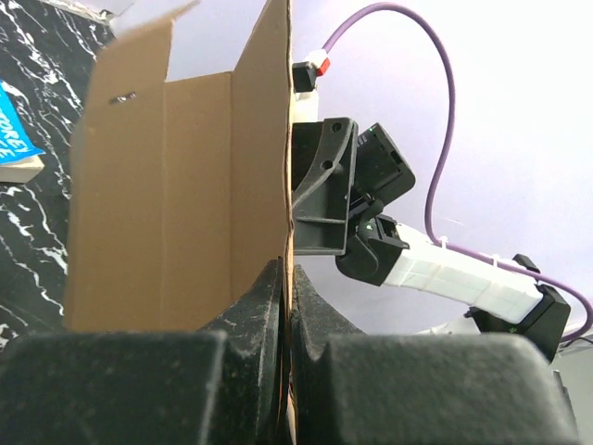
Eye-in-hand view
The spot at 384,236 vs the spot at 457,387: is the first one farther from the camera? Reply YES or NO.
YES
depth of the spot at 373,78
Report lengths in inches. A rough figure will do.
28 inches
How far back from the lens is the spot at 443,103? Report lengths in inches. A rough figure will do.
27 inches
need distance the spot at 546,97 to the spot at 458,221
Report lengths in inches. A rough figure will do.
10 inches
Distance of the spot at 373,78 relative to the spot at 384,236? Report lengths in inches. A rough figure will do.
17 inches
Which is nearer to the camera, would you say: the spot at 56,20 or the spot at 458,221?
The spot at 56,20
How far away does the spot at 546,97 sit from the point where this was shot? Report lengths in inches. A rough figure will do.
25 inches
